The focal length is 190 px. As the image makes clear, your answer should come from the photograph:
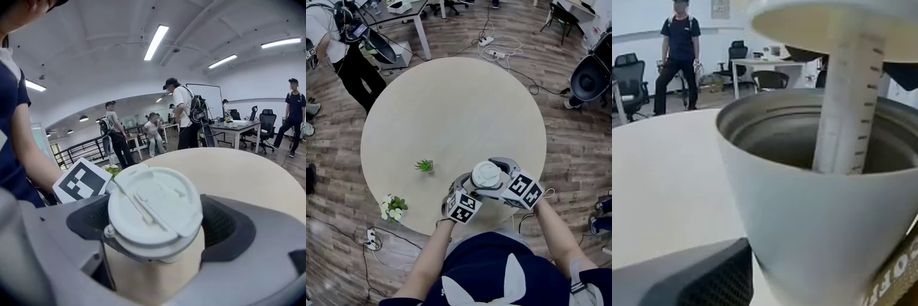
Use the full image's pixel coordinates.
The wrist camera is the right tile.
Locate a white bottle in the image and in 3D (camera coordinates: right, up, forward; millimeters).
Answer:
(822,208), at (16, -17, 54)

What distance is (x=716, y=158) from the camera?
1.314 ft

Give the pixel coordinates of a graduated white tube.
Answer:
(846, 106)

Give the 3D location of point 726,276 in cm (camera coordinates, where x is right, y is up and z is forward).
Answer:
(-2.1, -5.8, 8.7)

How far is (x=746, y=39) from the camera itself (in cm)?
441.0

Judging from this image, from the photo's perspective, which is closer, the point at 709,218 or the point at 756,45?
the point at 709,218

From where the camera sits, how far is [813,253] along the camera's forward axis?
0.07 meters

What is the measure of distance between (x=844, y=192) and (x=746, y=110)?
78 millimetres

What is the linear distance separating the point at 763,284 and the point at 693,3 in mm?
5077

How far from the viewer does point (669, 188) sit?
0.33 m

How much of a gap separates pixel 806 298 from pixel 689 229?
0.19 meters

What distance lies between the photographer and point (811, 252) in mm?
69

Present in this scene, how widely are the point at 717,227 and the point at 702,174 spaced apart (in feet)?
0.43

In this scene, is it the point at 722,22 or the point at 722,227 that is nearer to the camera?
the point at 722,227

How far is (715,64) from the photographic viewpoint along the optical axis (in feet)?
14.64

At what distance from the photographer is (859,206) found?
51 millimetres

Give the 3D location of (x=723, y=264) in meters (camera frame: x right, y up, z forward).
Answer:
(-0.021, -0.051, 0.086)

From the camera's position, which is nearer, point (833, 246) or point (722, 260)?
point (833, 246)

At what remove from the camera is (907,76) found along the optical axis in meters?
0.11
